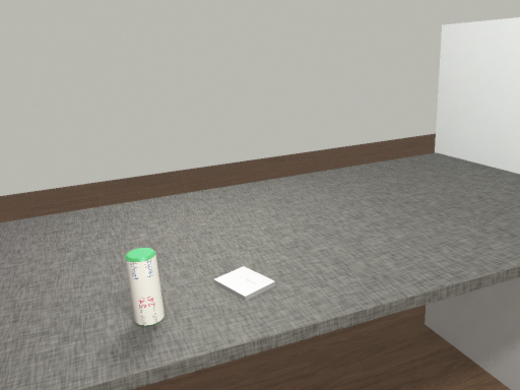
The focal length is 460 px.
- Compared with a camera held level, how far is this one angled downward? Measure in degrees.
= 18
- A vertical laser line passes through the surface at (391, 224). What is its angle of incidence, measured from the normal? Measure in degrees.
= 0
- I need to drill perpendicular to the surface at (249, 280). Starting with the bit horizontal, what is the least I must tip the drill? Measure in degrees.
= 90
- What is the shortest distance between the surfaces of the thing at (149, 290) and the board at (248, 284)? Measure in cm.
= 14
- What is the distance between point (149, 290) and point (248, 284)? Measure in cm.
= 21
